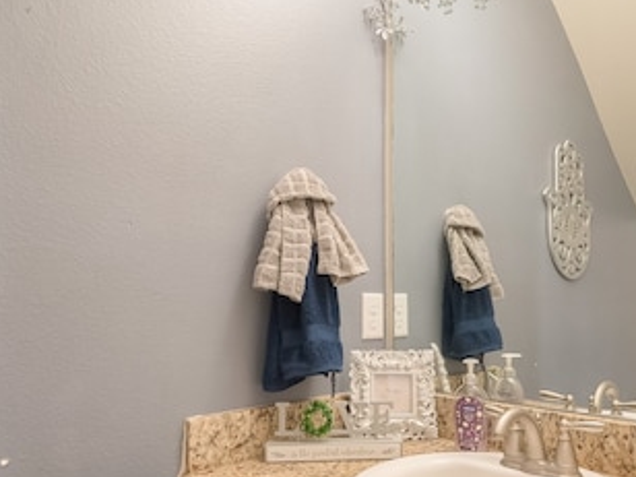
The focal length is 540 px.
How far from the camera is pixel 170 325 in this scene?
1.06 m

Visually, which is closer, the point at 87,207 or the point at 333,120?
the point at 87,207

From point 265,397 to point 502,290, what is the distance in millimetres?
585

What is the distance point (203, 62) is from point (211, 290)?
455mm

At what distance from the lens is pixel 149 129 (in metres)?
1.09

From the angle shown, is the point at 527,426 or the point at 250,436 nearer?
the point at 527,426

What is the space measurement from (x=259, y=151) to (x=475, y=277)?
1.87 feet

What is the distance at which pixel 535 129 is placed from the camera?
1169mm

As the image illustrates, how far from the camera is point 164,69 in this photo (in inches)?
44.0

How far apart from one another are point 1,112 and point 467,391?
1.03m

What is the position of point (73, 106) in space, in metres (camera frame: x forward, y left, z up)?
(1.03, 0.41, 0.22)

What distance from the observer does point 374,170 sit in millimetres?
1378

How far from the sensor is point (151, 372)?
1037 mm

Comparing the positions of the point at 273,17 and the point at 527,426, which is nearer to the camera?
the point at 527,426

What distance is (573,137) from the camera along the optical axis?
43.0 inches

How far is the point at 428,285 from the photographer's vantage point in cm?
133

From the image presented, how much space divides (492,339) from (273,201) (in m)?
0.58

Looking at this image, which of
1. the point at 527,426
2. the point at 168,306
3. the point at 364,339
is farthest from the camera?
the point at 364,339

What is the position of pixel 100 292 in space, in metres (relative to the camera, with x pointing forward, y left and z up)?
(1.01, 0.37, -0.10)

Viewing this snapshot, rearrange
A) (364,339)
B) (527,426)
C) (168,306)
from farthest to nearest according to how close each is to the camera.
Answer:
(364,339), (168,306), (527,426)

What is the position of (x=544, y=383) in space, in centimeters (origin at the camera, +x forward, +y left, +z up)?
(108, -49, -31)

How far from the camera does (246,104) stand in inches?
47.0

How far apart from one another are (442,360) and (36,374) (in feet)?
2.81
